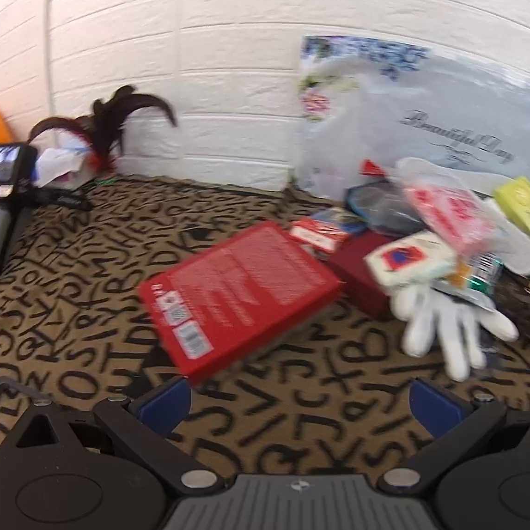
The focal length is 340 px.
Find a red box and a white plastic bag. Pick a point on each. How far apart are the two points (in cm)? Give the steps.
Red box: at (235, 292), depth ≈ 25.5 cm
White plastic bag: at (442, 125), depth ≈ 40.6 cm
Gap across the image ≈ 34.1 cm
Depth gap = 40.6 − 25.5 = 15.1 cm
Total distance = √(gap across the image² + depth gap²) = √(34.1² + 15.1²) = 37.3 cm
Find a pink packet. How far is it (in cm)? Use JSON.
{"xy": [447, 213], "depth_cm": 29.5}
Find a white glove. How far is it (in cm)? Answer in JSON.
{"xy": [452, 325], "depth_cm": 27.6}
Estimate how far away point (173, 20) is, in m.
0.39
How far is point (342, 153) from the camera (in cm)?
47.6
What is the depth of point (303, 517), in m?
0.05
